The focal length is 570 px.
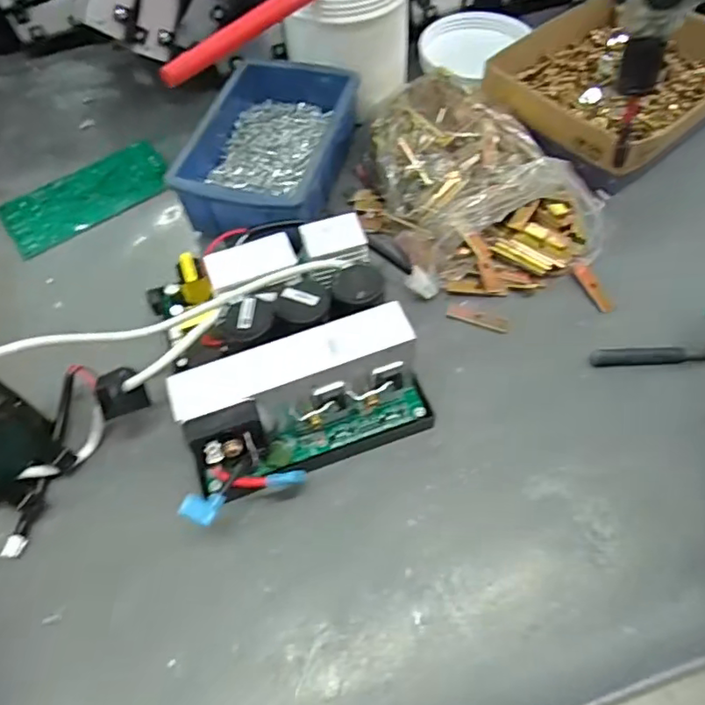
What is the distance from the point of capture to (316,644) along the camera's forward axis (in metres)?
0.266

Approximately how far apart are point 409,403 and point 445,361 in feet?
0.145

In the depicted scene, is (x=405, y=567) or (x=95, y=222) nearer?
(x=405, y=567)

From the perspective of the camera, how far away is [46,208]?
421 millimetres

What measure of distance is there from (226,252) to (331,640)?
0.680ft

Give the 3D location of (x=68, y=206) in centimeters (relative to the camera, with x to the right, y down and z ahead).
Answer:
(-21.1, -10.9, 42.2)

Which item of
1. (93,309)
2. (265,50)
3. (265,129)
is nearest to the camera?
(93,309)

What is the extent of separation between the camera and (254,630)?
27.1cm

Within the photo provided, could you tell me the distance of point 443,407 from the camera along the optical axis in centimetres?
32.4

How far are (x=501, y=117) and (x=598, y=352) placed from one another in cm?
18.2

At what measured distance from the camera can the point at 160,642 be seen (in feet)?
0.876

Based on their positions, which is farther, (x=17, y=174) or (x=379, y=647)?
(x=17, y=174)

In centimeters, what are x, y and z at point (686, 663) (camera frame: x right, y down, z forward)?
(15.0, 14.0, 25.4)

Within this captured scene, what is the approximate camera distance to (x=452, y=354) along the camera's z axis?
0.344 m

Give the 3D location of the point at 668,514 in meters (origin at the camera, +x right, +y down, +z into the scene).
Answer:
(0.159, 0.082, 0.285)

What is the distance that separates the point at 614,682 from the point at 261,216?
310 mm

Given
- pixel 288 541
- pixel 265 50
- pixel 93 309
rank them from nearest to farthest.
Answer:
1. pixel 288 541
2. pixel 93 309
3. pixel 265 50

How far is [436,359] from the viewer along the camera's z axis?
1.120 feet

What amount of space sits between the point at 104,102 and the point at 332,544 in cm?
43.3

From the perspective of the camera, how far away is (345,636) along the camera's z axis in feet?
0.875

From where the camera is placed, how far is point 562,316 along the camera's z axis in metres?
0.351

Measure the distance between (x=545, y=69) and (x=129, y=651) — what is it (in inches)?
19.11

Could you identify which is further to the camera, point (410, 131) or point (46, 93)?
point (46, 93)
